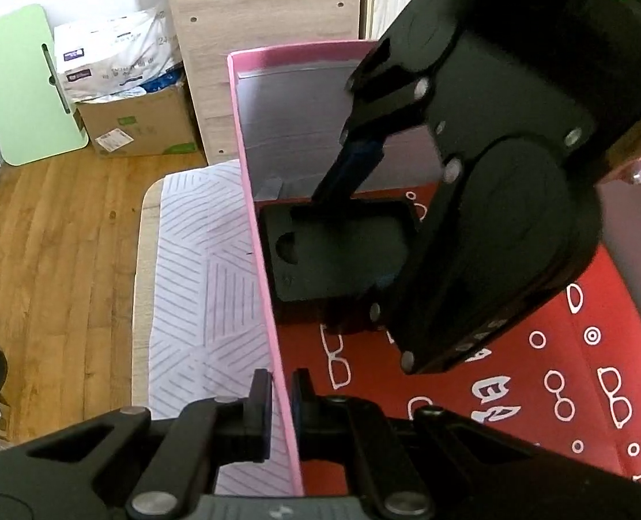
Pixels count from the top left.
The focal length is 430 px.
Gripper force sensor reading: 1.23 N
Query: How far back from the lens is the wooden floor at (x=53, y=246), in cm? Roughly is fine.
Result: 108
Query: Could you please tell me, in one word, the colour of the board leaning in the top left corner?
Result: Green
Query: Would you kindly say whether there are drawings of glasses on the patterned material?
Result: Yes, there are.
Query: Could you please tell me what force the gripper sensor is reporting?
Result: The gripper force sensor reports 1.23 N.
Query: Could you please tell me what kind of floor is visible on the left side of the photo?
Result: A wooden floor
